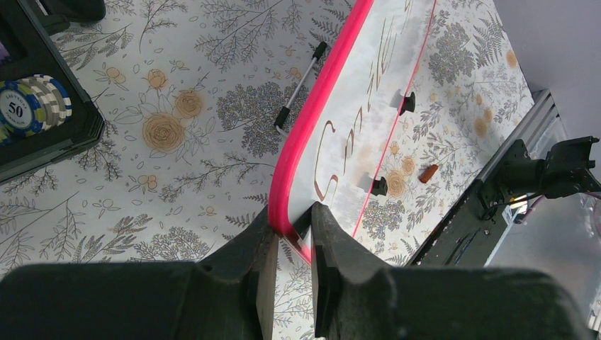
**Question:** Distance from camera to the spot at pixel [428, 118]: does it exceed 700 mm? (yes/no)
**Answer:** no

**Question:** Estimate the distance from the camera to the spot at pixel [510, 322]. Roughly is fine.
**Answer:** approximately 30 mm

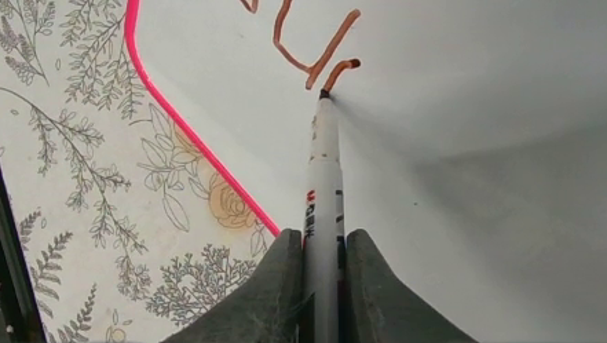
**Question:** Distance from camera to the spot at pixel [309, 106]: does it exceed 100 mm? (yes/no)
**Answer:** yes

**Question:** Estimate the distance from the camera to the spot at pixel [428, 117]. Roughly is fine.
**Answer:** approximately 166 mm

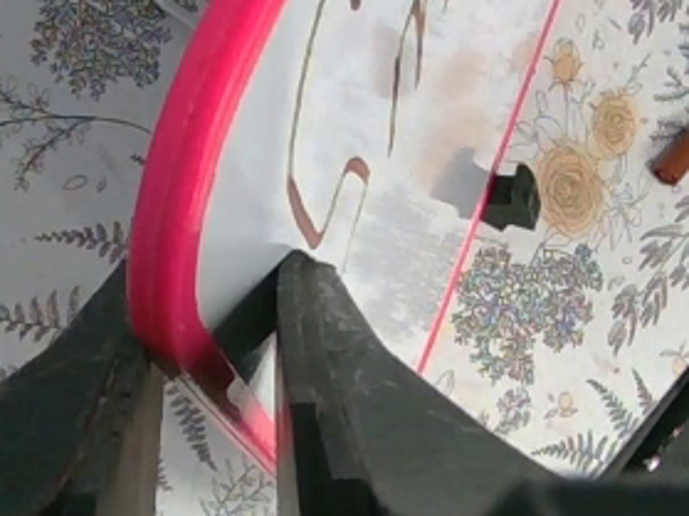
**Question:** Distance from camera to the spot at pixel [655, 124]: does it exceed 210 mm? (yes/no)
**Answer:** yes

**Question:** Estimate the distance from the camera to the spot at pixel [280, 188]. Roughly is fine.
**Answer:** approximately 127 mm

